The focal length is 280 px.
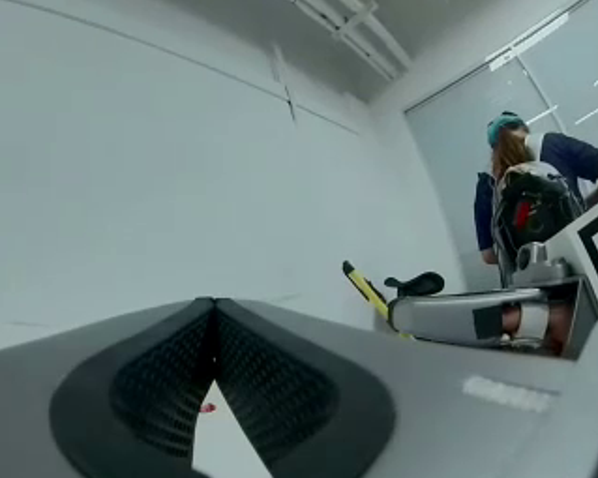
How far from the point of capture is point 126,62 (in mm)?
748

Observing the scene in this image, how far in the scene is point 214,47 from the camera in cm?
118.6

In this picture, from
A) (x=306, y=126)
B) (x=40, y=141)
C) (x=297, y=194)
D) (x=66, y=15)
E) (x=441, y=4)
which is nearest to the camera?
(x=40, y=141)

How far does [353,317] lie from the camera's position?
143.4cm

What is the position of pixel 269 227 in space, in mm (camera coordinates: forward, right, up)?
(1125, -115, 42)

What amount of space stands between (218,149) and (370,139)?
63.61 inches

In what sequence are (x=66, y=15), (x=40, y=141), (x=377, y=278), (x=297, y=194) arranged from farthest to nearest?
(x=377, y=278) > (x=297, y=194) > (x=66, y=15) > (x=40, y=141)

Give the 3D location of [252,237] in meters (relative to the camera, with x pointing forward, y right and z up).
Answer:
(1.046, -0.169, 0.004)

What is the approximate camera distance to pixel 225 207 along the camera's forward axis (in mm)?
978

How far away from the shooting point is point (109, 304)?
619mm

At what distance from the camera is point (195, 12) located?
1.135 m

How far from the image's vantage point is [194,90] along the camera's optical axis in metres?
0.973

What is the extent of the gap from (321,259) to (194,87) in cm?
94.2

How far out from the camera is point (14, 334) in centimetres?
42.9

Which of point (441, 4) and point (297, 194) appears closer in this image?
point (297, 194)

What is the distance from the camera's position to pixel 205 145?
3.160 ft

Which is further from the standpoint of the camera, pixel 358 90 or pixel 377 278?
pixel 358 90

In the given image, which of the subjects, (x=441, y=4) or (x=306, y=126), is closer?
(x=306, y=126)

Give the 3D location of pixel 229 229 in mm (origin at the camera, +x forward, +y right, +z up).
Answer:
(971, -236, 28)

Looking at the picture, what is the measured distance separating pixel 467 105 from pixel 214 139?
204.6 centimetres

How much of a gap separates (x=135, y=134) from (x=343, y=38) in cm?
169.0

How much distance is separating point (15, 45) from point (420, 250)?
2.653 metres

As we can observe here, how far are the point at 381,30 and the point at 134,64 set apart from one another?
1.803m
